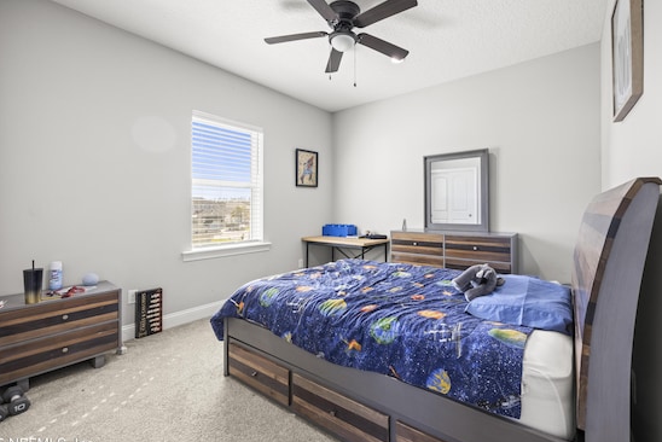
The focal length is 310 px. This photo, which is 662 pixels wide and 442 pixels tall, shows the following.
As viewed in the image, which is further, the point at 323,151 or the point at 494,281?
the point at 323,151

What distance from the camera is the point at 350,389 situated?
64.8 inches

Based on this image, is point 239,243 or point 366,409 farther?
point 239,243

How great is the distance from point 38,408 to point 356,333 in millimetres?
2081

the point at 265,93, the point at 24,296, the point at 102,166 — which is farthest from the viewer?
the point at 265,93

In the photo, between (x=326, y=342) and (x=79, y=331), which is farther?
(x=79, y=331)

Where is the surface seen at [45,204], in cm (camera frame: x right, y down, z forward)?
(-226, -14, 259)

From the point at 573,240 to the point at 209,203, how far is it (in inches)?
157

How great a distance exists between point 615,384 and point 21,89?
3860mm

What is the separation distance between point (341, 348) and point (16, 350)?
2.20 meters

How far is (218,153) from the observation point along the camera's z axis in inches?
148

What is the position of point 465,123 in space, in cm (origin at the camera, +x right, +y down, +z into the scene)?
(169, -121, 373)

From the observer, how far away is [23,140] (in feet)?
8.13

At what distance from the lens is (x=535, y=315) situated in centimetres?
136

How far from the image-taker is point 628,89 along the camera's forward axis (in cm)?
136

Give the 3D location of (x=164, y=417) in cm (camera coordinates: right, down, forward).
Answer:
(-99, 117, 197)

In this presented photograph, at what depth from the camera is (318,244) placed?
5016 millimetres

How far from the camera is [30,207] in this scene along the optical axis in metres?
2.53

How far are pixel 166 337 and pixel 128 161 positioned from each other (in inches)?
67.6

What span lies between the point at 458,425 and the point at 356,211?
376 centimetres

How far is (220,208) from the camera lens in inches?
151

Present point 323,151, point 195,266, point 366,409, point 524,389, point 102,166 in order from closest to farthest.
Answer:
point 524,389 → point 366,409 → point 102,166 → point 195,266 → point 323,151

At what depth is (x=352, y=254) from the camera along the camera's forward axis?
16.2 feet
